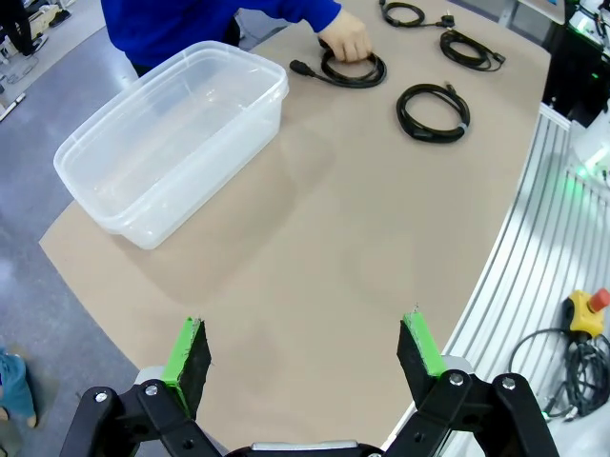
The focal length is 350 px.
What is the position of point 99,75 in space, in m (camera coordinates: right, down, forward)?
(-1.513, -1.177, 2.056)

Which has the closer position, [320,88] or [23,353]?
[320,88]

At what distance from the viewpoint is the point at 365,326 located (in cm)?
41.0

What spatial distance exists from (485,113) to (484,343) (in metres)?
0.43

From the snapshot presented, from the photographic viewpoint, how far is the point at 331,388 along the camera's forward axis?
1.232 ft

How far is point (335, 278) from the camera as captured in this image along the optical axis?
17.26 inches

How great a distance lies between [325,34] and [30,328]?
5.644ft

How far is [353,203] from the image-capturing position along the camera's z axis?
0.49 metres

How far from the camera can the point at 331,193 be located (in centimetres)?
49.7

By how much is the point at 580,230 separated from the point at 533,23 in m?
2.95

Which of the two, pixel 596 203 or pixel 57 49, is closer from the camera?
pixel 596 203

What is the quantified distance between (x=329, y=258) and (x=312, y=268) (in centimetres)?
2.6

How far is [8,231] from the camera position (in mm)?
1490

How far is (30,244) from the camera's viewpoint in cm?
145.1

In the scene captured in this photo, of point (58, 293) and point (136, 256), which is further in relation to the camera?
point (58, 293)

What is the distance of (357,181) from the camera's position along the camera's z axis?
50.6 centimetres

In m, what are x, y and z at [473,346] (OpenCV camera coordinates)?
(0.295, 0.194, 0.532)

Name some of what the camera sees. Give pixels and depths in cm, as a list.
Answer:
- coil [355,71]: 62.9 cm
- bin [172,133]: 54.3 cm
